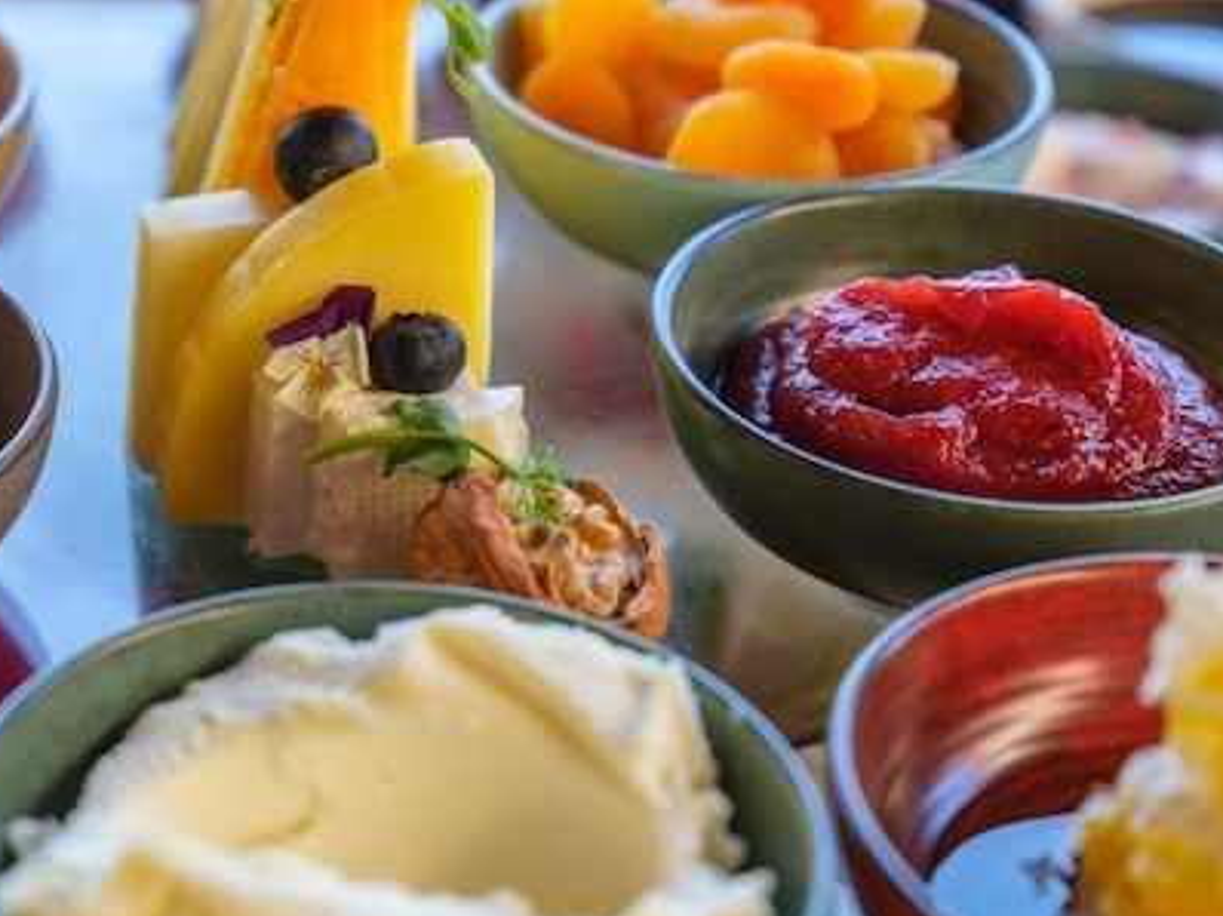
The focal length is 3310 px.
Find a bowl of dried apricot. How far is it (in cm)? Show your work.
Pixel: (742, 90)
Endpoints: (471, 102), (1049, 72)
Span in the image = sqrt((1049 - 471)^2 + (102 - 72)^2) = 579 px
Real span ≈ 10.9 cm
Distance from the camera = focal length * real span / span in the image = 3310 * 10.9 / 579 = 62.3 cm
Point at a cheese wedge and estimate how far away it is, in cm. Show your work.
Pixel: (293, 272)
Endpoints: (158, 453), (483, 161)
Span in the image = sqrt((483 - 158)^2 + (453 - 161)^2) = 437 px
Real span ≈ 6.9 cm
Distance from the camera = focal length * real span / span in the image = 3310 * 6.9 / 437 = 52.3 cm
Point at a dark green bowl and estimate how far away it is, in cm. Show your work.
Pixel: (692, 201)
Endpoints: (490, 152), (1049, 96)
Span in the image = sqrt((1049 - 490)^2 + (152 - 96)^2) = 562 px
Real span ≈ 10.4 cm
Distance from the camera = focal length * real span / span in the image = 3310 * 10.4 / 562 = 61.3 cm
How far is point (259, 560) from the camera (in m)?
0.544
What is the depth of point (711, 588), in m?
0.545
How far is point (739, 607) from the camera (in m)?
0.542
